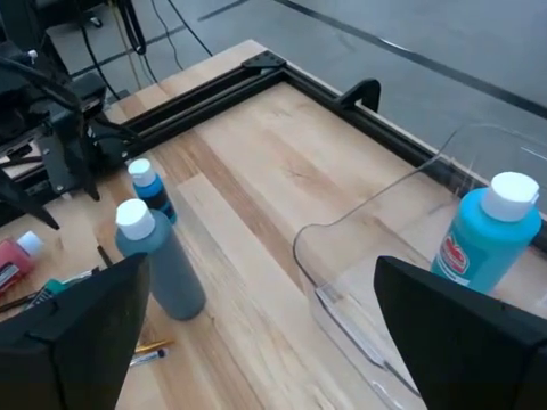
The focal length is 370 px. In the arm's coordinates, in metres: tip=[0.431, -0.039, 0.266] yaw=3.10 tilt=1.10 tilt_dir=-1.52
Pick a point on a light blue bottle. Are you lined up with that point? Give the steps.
Light blue bottle: at (486, 238)
Where the gripper would land if lowered straight down: below the image
Offset right in the image: about 0.145 m
Offset up in the image: about 0.097 m
Image right, in the arm's axes = (cos(yaw), sin(yaw)) = (cos(3.10), sin(3.10)) = (-0.999, 0.042)
Image up, in the arm's axes = (-sin(yaw), cos(yaw)) = (-0.042, -0.999)
Move = offset right * image right + offset up * image up = 0.145 * (-0.999, 0.042) + 0.097 * (-0.042, -0.999) = (-0.149, -0.091) m
New position = tip + move = (0.431, -0.039) + (-0.149, -0.091) = (0.282, -0.130) m
Length of the move = sqrt((-0.149)^2 + (-0.091)^2) = 0.175 m
Lined up (within 0.02 m)? 0.175 >= 0.02, so no
